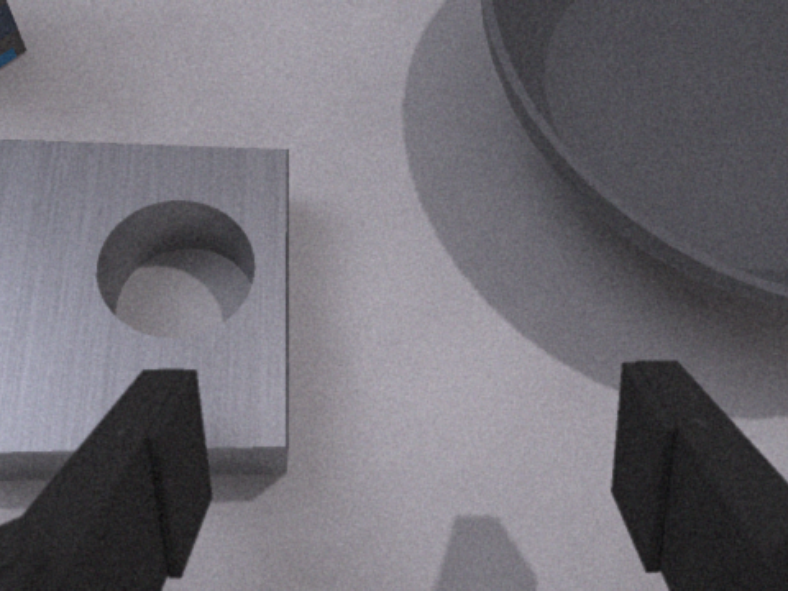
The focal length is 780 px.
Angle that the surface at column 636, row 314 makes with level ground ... 0 degrees
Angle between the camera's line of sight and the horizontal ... 64 degrees
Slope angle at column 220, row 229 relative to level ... 90 degrees
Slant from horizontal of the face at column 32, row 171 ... 0 degrees
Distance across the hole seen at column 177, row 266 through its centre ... 2.9 cm
